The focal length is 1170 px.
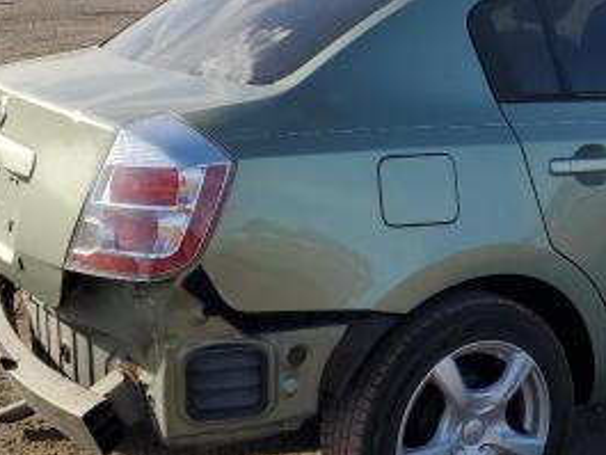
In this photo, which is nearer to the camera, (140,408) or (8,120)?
(140,408)

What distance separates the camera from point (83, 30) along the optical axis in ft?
68.1

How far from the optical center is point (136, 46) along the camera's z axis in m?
3.92

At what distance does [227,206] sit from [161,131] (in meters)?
0.27

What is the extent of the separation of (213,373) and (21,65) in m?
1.59

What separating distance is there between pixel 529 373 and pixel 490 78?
2.70 ft

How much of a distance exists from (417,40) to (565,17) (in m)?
0.52

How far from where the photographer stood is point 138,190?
288cm

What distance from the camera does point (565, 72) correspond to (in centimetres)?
329

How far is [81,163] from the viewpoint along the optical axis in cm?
305

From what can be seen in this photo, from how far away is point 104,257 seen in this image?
2935mm

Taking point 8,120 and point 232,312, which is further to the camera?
point 8,120

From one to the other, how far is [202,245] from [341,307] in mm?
381

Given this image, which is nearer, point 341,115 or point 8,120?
point 341,115

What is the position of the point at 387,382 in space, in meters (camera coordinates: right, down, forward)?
(0.22, 0.39, 2.99)

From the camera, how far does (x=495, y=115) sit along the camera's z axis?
3.11 metres

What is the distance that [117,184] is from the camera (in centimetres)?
292

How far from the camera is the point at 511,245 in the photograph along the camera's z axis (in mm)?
3063

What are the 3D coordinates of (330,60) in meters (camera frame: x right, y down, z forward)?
(0.07, -0.44, 3.08)

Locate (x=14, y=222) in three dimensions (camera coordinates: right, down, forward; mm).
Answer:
(-776, -17, 3330)

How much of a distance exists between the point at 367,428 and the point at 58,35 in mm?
17680
